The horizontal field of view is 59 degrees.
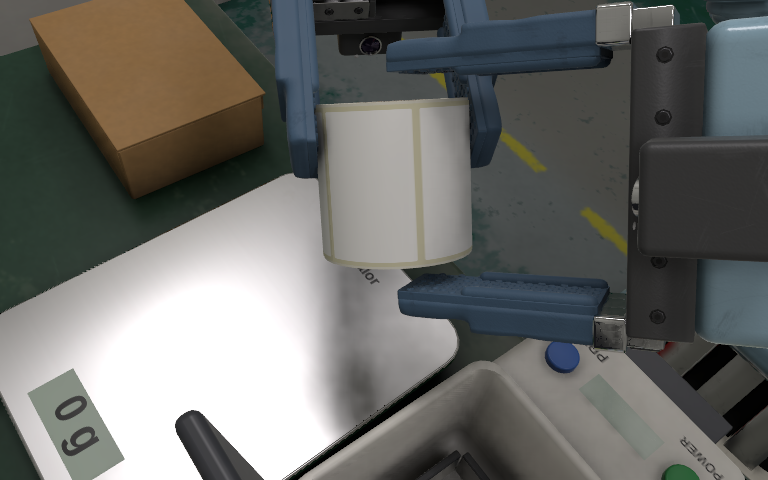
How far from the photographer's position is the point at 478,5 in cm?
28.9

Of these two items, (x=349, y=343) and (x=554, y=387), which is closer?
(x=554, y=387)

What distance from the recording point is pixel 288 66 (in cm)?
27.0

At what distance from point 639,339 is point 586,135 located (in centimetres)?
150.7

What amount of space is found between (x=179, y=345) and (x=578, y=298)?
22.9 cm

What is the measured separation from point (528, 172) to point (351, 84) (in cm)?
48.7

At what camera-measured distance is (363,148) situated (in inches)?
9.84

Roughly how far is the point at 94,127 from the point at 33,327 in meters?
0.144

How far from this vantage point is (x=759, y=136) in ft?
0.599

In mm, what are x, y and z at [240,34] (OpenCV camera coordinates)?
(-119, -170, 565)

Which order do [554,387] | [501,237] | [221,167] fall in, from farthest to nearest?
[501,237], [221,167], [554,387]

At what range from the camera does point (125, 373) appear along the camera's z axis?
0.359m

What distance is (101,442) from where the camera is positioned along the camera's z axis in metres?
0.336

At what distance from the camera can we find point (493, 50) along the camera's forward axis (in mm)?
227

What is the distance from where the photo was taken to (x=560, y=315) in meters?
0.235

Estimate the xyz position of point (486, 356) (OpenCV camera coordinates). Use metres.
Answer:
(0.061, 0.069, 0.405)

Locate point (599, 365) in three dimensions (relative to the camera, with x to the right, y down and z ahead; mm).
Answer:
(102, 59, 322)

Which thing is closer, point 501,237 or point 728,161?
point 728,161

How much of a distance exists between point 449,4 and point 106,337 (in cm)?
24.9

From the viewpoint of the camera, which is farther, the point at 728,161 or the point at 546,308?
the point at 546,308

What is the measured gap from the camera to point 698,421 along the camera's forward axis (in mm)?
359

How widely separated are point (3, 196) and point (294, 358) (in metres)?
0.230

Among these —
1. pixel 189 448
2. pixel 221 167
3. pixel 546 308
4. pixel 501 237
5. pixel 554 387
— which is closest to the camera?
pixel 189 448
